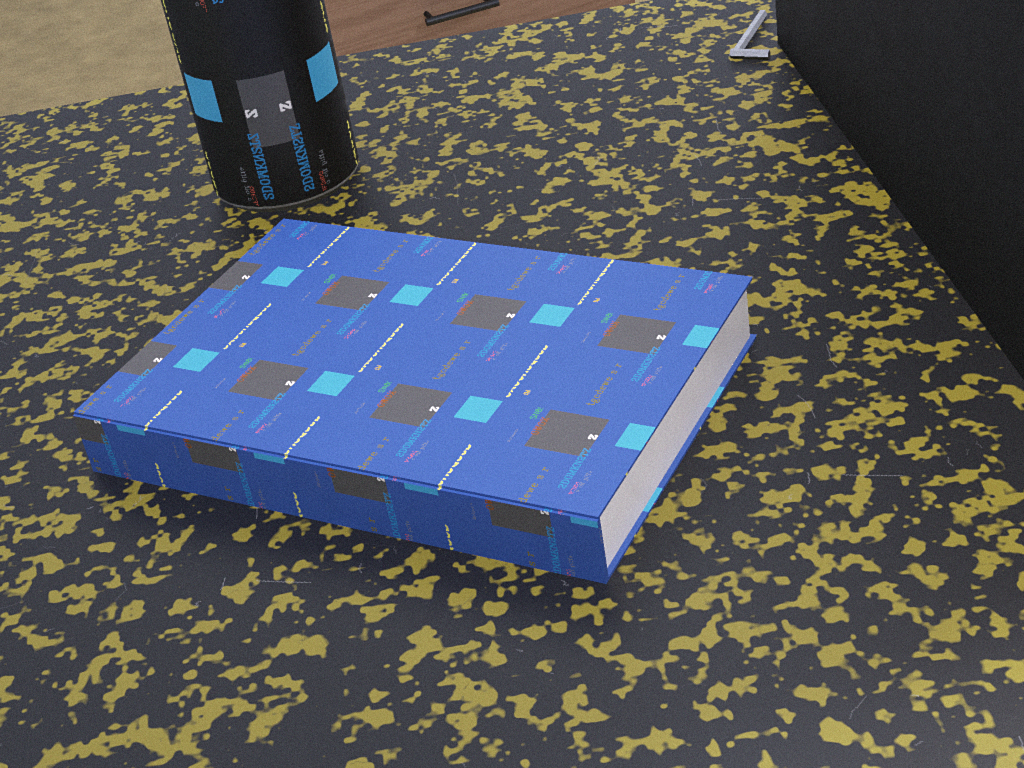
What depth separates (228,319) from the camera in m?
0.588

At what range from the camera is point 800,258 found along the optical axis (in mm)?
614

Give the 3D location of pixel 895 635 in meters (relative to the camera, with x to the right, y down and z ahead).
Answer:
(0.106, 0.069, 0.447)

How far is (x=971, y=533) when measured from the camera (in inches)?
18.74

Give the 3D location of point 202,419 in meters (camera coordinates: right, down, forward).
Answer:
(-0.102, 0.012, 0.538)

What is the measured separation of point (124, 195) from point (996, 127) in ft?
1.320

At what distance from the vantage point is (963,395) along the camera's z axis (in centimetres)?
53.0

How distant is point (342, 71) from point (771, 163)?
0.251 metres

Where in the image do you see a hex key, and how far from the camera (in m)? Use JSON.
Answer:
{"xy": [746, 39], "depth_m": 0.774}

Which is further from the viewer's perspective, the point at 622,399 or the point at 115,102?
the point at 115,102

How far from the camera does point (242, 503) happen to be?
53.9 centimetres

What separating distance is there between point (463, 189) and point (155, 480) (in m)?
0.212

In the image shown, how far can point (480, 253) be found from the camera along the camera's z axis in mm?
601

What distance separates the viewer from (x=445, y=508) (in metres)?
0.494

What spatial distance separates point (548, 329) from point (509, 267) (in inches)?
1.82

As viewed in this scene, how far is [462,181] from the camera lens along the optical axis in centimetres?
70.5

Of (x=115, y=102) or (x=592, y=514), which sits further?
(x=115, y=102)

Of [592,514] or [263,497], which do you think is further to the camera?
[263,497]
